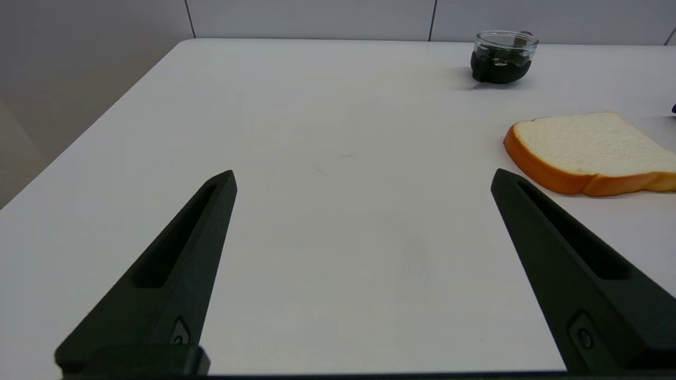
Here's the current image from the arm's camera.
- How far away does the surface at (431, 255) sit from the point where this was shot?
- ~9.5 inches
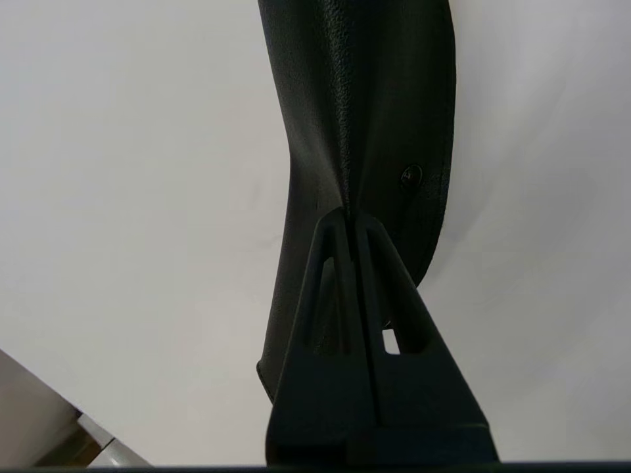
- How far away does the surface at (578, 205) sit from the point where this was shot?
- ~7.9 inches
